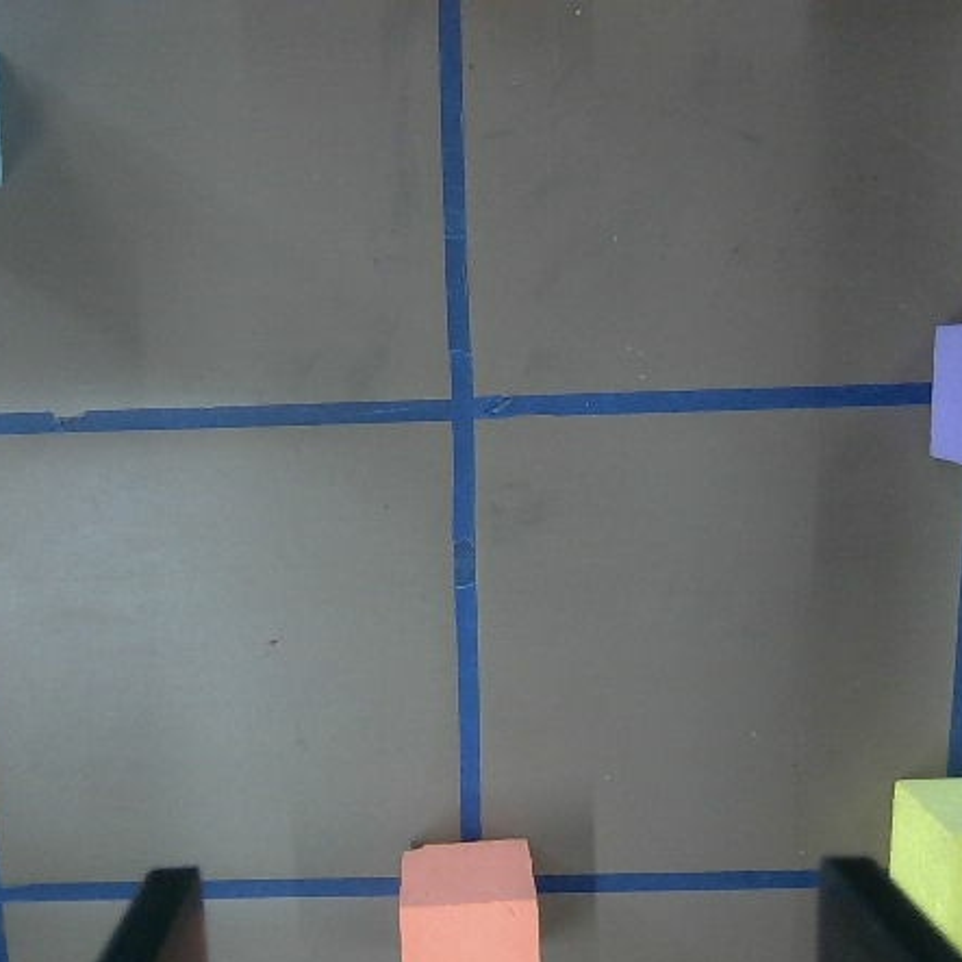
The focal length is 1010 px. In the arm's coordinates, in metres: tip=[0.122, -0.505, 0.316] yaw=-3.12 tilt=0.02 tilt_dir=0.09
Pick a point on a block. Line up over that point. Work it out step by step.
Block: pixel (472, 923)
Going straight down, the gripper lands at: (473, 567)
Error right in the picture: about -0.004 m
Error up in the picture: about -0.150 m
Picture right, in the arm's axes = (cos(yaw), sin(yaw)) = (cos(-3.12), sin(-3.12)) = (-1.000, -0.022)
Picture up, in the arm's axes = (-sin(yaw), cos(yaw)) = (0.022, -1.000)
Move = error right * picture right + error up * picture up = -0.004 * (-1.000, -0.022) + (-0.150) * (0.022, -1.000) = (0.001, 0.150) m
Goal = tip + move = (0.122, -0.505) + (0.001, 0.150) = (0.123, -0.355) m
Distance to move = sqrt(0.001^2 + 0.150^2) = 0.150 m
Lined up before moving (within 0.02 m)? 0.150 >= 0.02, so no
